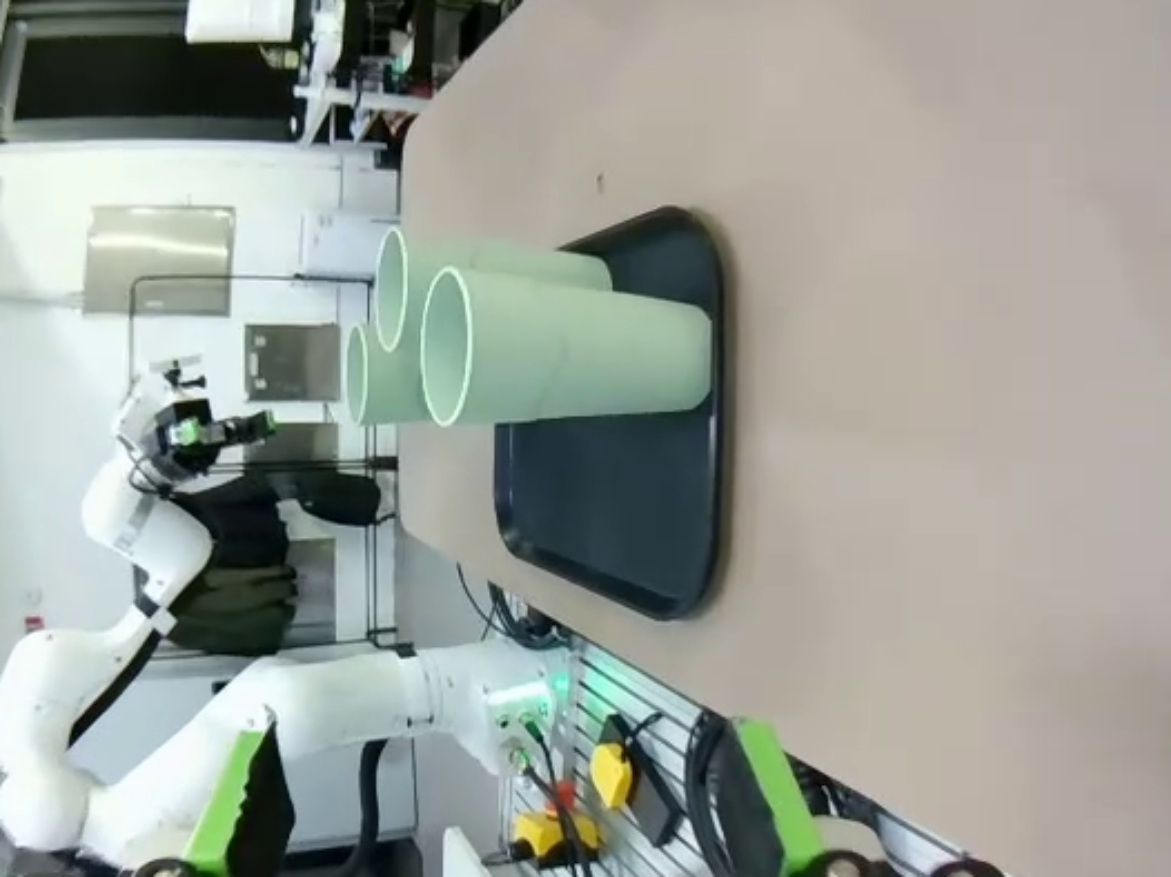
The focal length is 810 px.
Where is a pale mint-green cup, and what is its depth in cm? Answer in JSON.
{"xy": [515, 348], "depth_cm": 40.1}
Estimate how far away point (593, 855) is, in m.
0.921
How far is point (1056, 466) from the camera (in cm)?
25.4
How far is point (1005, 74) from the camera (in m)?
0.248
